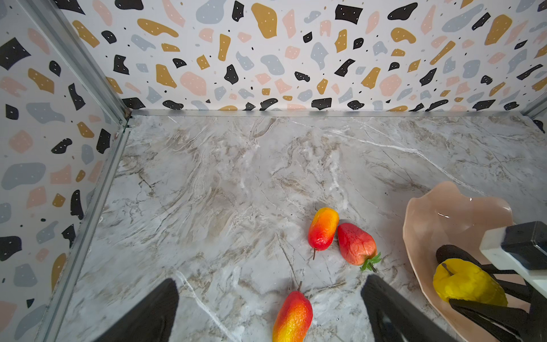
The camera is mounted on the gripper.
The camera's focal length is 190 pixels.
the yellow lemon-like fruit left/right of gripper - right
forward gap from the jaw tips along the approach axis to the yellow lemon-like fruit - 11 centimetres
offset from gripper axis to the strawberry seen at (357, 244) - 15 centimetres right; 14 centimetres down
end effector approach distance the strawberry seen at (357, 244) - 17 centimetres
